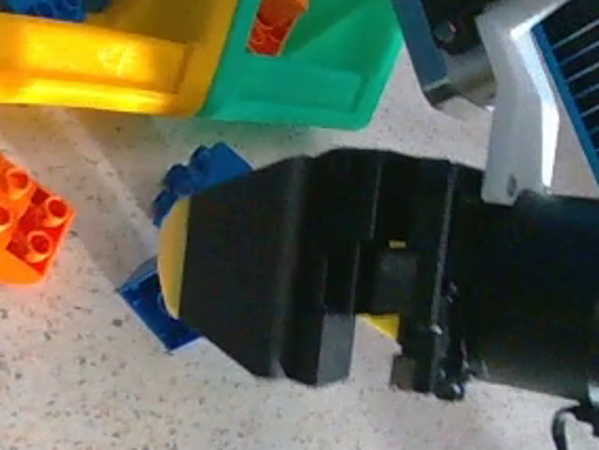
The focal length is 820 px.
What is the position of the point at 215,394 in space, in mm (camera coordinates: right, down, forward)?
(-33, 66, 316)

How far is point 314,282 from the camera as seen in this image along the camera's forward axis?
21.5 centimetres

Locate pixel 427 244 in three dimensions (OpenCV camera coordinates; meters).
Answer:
(0.031, 0.005, 0.210)

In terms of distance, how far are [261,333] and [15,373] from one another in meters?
0.093

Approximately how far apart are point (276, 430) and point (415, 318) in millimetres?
141

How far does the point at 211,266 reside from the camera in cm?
22.6

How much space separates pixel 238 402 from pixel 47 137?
12.8 centimetres

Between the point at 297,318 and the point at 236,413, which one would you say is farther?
the point at 236,413

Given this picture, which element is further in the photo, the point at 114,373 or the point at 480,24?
the point at 114,373

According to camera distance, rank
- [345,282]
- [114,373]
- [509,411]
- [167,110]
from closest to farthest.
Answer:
[345,282]
[114,373]
[167,110]
[509,411]

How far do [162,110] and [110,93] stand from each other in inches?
1.16

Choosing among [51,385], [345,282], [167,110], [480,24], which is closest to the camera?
[345,282]

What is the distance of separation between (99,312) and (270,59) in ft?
0.433

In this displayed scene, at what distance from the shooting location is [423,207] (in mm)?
211

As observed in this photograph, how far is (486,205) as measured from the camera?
23.1 cm

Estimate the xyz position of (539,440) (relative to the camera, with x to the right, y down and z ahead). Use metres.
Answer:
(0.137, 0.124, 0.485)

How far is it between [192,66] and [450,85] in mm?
113

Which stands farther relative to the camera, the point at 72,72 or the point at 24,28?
the point at 72,72

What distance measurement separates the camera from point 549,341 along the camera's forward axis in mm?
215

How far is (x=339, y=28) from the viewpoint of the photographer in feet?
1.378

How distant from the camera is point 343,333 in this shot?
223mm

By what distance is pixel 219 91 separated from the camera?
1.073 feet

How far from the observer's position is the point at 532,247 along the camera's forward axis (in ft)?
0.723
